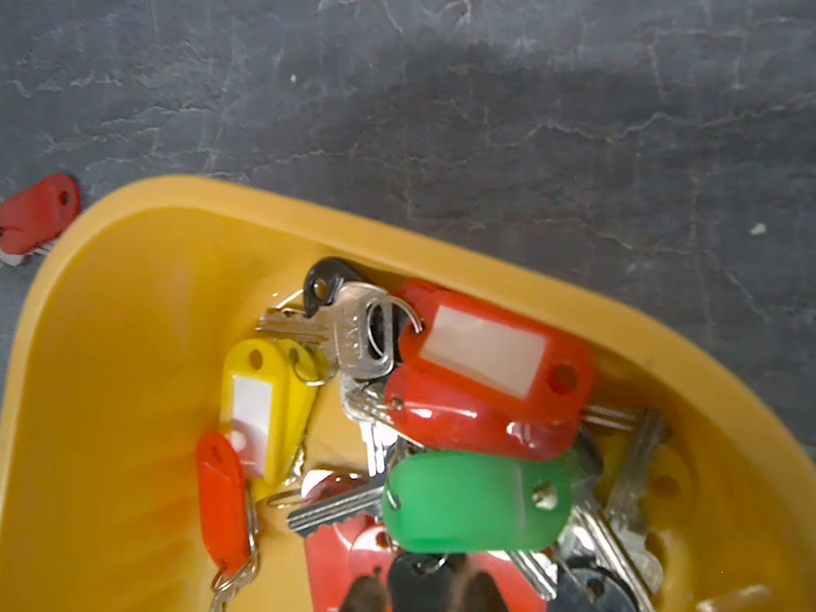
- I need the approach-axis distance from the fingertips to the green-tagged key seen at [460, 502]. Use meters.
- 0.028 m.
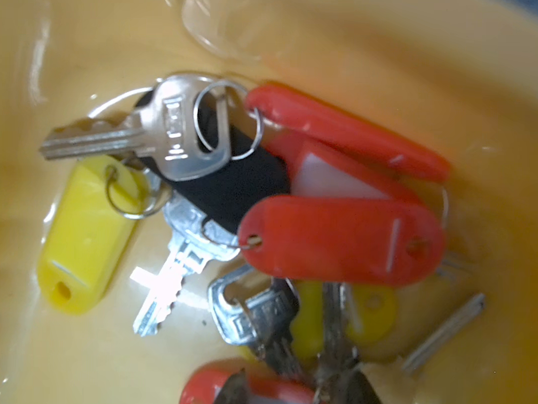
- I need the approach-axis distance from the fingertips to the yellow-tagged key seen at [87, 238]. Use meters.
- 0.017 m.
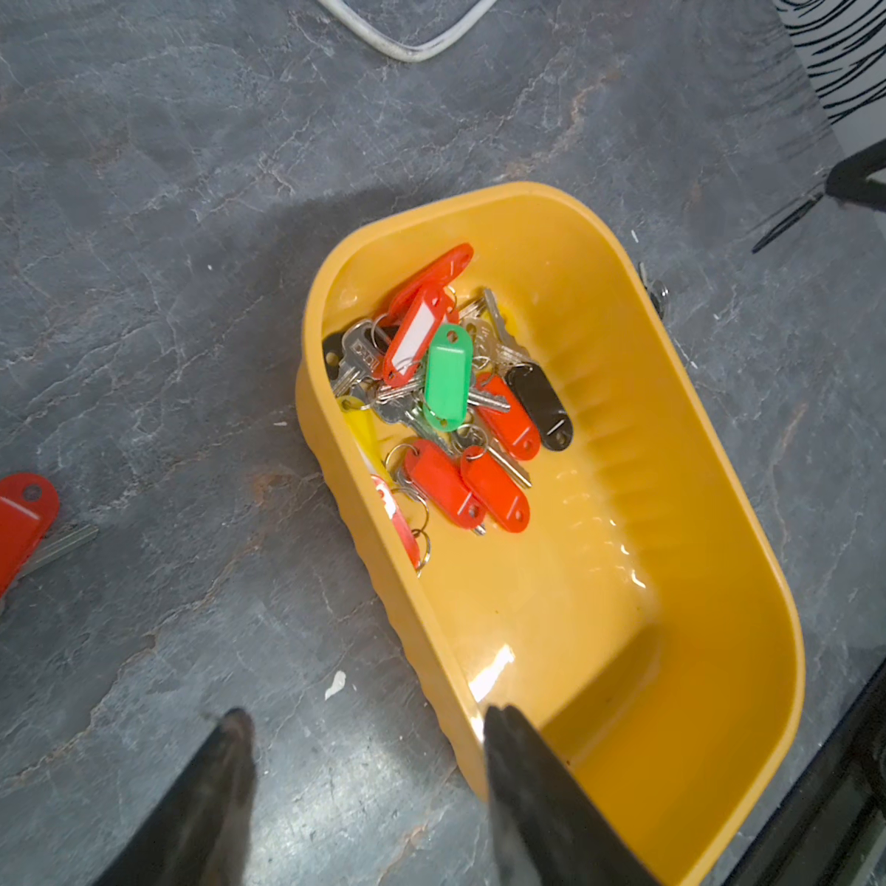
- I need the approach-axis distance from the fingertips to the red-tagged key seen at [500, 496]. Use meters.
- 0.143 m.
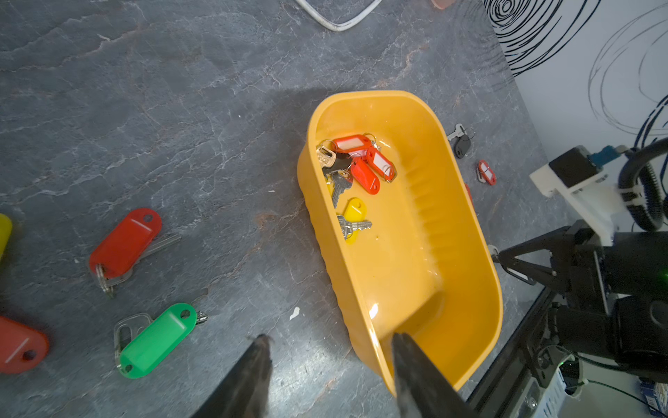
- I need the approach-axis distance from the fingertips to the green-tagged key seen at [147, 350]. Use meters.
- 0.036 m.
